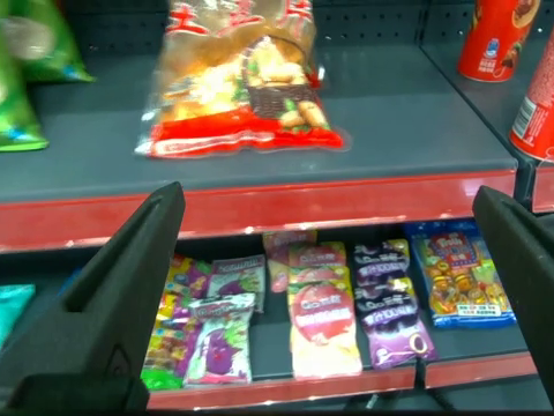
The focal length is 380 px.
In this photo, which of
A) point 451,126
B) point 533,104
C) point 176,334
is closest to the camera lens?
point 533,104

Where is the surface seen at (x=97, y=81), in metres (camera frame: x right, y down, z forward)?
(-0.218, -0.154, 0.478)

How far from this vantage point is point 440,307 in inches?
25.06

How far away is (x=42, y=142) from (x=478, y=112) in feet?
1.445

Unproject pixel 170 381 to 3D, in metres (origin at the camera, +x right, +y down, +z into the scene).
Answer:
(-0.164, 0.269, 0.590)

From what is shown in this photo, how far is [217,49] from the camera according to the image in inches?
13.70

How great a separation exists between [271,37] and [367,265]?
504 mm

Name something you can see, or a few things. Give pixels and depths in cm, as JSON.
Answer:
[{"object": "red snack bag", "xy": [241, 86], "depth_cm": 33.5}]

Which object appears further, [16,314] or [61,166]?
[16,314]

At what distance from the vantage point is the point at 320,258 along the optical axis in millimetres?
735

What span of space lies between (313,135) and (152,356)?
455 mm

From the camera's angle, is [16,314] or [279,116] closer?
[279,116]

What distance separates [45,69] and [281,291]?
0.488 m

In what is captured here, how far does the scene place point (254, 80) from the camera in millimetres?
334

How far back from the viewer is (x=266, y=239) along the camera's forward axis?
776 millimetres

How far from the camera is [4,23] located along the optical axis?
1.316ft

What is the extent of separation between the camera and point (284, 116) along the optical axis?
33.9cm

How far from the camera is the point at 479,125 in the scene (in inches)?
14.69
